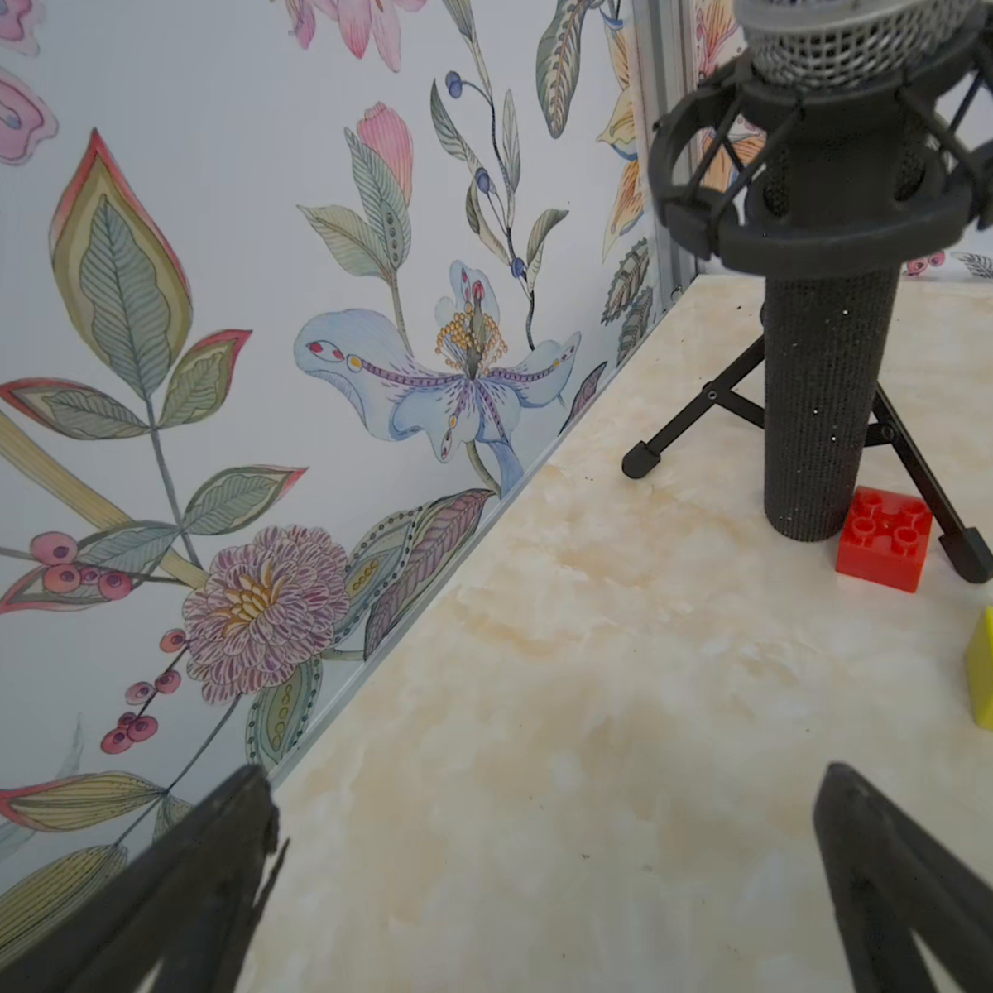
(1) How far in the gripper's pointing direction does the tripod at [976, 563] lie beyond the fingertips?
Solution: 12.8 cm.
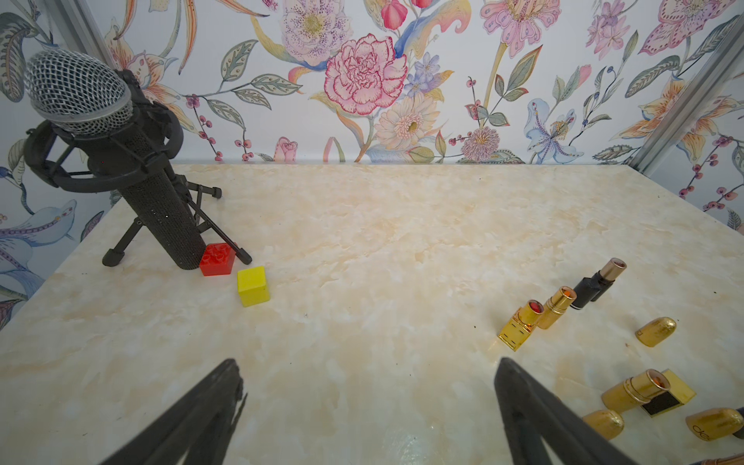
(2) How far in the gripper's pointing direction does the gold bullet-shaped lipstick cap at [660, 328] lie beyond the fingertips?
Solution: 15.5 cm.
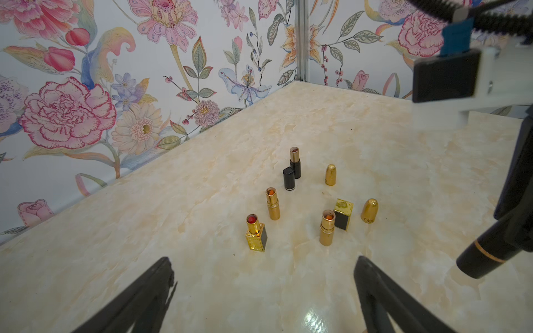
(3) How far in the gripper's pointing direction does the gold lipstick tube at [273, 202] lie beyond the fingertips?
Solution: 17.4 cm.
